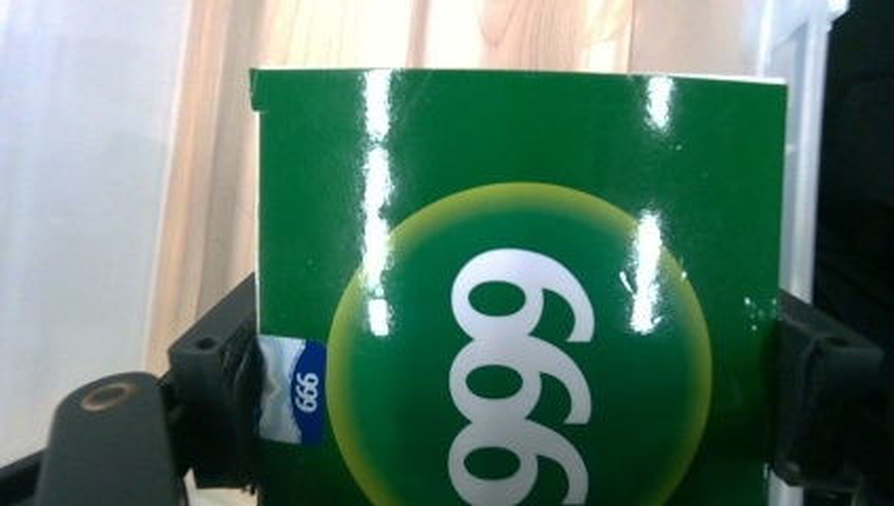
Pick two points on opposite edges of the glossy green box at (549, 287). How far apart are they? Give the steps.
True span ≈ 7.9 cm
Edges: (260, 287), (776, 287)
Span in pixels = 776 − 260 = 516 px
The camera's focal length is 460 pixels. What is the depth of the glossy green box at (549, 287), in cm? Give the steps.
Distance from the camera = focal length × true span ÷ span in pixels = 460 × 7.9 ÷ 516 = 7.0 cm
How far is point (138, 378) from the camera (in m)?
0.065
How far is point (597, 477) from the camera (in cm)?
7.0
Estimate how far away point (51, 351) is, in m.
0.212
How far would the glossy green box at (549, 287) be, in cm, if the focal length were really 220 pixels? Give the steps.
Distance from the camera = focal length × true span ÷ span in pixels = 220 × 7.9 ÷ 516 = 3.4 cm
